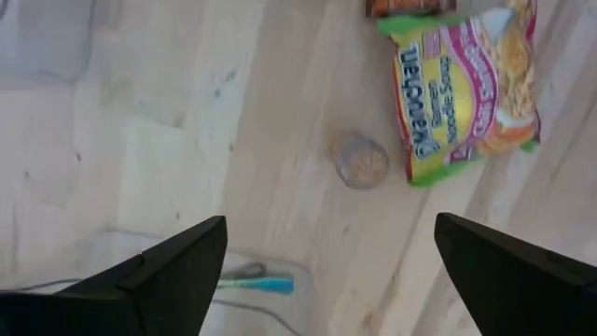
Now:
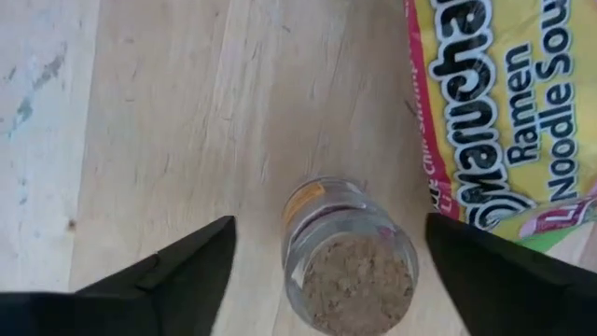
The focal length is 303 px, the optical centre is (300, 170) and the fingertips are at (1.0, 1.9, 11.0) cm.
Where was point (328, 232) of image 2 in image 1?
[355, 148]
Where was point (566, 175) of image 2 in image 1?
[453, 132]
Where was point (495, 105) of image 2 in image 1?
[424, 102]
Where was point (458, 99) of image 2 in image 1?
[410, 99]
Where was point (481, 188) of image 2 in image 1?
[420, 136]
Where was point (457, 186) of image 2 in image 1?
[411, 136]
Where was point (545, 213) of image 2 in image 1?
[452, 152]
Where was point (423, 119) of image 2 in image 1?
[397, 106]
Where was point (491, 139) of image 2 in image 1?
[423, 116]
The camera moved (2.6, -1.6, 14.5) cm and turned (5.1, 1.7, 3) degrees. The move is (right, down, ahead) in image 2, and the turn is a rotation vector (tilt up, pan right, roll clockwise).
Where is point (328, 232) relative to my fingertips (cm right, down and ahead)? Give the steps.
Match in image 1: (355, 148)
Lens distortion: small
With the camera's turn undone = (355, 148) rotated by (-5.1, -1.7, -3) degrees = (345, 172)
Shift in y = 172 − 232 = -60 px
Pixels from centre = 172 − 170 = 2 px
Depth = (focal length × move down − pixels from centre × move ahead) / shift = (303 × (-1.6) − 2 × 14.5) / (-60) = (-484.8 − 29) / (-60) = -513.8 / (-60) = 8.6 cm
Right of the camera = (x − centre x) × depth / focal length = (328 − 300) × 8.6 / 303 = 0.8 cm
Down from the camera = (y − centre y) × depth / focal length = (232 − 170) × 8.6 / 303 = 1.8 cm
From the fingertips = (right, down, depth) − fingertips = (0.8, 1.8, 8.6) − (1.0, 1.9, 11.0) = (-0.2, -0.1, -2.4) cm
Would closing now pinch that exact spot? yes
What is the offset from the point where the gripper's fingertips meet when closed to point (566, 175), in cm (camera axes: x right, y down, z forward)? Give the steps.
Match in image 1: (453, 132)
Lens distortion: small
With the camera's turn undone = (453, 132) rotated by (-5.1, -1.7, -3) degrees = (439, 152)
Shift in x = 439 − 566 = -127 px
Pixels from centre = 439 − 300 = 139 px
Depth = (focal length × move right − pixels from centre × move ahead) / shift = (303 × 2.6 − 139 × 14.5) / (-127) = (787.8 − 2015.5) / (-127) = -1227.7 / (-127) = 9.7 cm
Right of the camera = (x − centre x) × depth / focal length = (566 − 300) × 9.7 / 303 = 8.5 cm
Down from the camera = (y − centre y) × depth / focal length = (175 − 170) × 9.7 / 303 = 0.2 cm
From the fingertips = (right, down, depth) − fingertips = (8.5, 0.2, 9.7) − (1.0, 1.9, 11.0) = (7.5, -1.7, -1.3) cm
Would closing now pinch that exact spot? no
